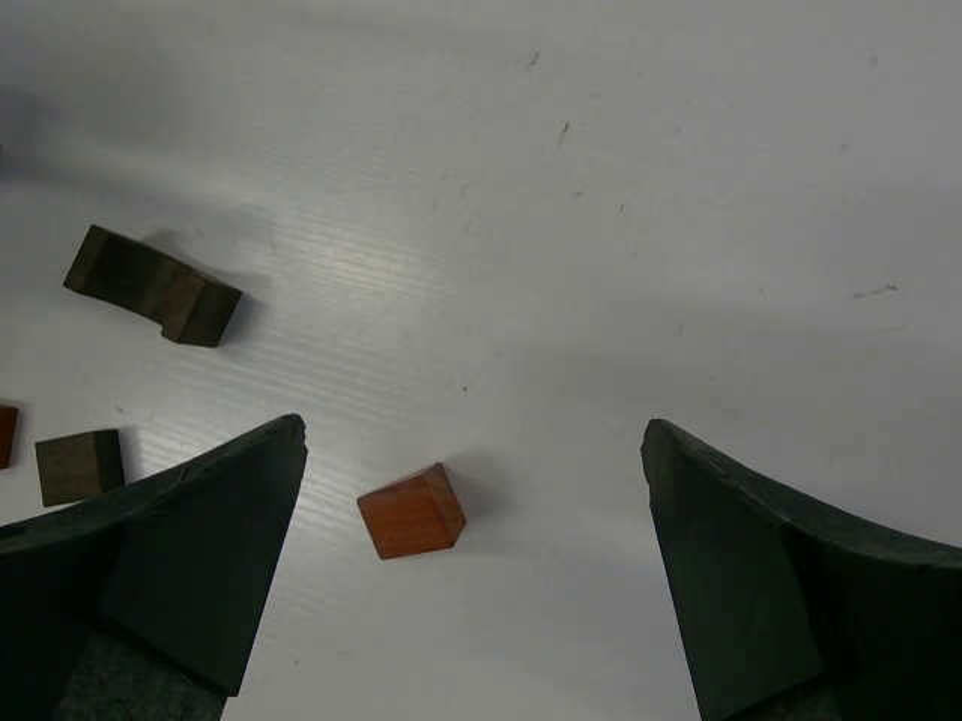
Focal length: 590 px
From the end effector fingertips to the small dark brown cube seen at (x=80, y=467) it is 21.1 cm.
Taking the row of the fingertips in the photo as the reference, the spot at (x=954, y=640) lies below it.
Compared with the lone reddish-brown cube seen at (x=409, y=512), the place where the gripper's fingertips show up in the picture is higher.
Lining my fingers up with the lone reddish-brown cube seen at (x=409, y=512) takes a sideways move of 2.8 cm to the left.
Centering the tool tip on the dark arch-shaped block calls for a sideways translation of 14.4 cm to the left.
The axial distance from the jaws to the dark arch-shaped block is 10.5 cm.
